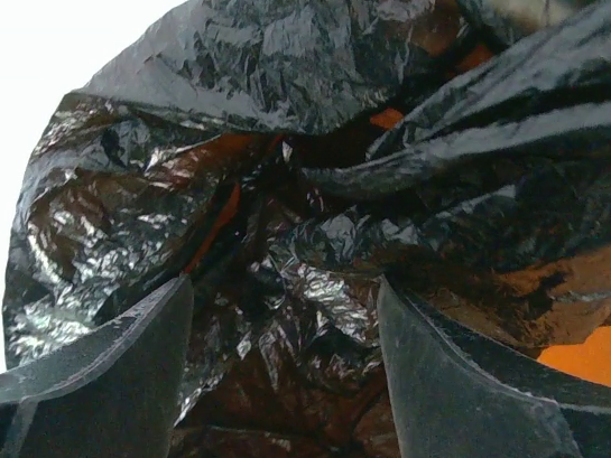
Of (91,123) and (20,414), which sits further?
(91,123)

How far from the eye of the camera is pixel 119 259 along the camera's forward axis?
0.466ft

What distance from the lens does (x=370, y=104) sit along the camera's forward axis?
106 mm

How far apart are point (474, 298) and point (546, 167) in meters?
0.04

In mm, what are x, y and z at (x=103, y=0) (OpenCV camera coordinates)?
(-189, -214, 448)

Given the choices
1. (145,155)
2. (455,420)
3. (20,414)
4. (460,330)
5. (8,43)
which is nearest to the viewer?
(20,414)

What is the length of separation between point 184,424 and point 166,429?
9.6cm

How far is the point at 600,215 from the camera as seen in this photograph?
10.2 centimetres

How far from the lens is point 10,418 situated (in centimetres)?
5.1

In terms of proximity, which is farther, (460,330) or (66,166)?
(66,166)

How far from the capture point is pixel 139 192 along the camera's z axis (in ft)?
0.44

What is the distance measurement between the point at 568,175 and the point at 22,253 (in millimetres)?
149

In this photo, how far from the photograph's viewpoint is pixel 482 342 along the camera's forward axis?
0.10m

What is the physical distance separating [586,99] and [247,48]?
7.0cm

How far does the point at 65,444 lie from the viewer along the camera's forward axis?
63 mm

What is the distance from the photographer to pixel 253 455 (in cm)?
21.5

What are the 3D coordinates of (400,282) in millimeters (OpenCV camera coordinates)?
(27, 15, 136)

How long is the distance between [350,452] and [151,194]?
16.9 centimetres

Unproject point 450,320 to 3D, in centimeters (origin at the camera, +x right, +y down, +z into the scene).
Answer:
(3.3, 2.1, 11.0)

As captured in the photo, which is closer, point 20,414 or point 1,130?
point 20,414

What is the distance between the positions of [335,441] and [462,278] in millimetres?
146

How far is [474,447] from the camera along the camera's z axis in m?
0.07

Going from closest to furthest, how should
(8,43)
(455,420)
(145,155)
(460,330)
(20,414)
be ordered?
1. (20,414)
2. (455,420)
3. (460,330)
4. (145,155)
5. (8,43)
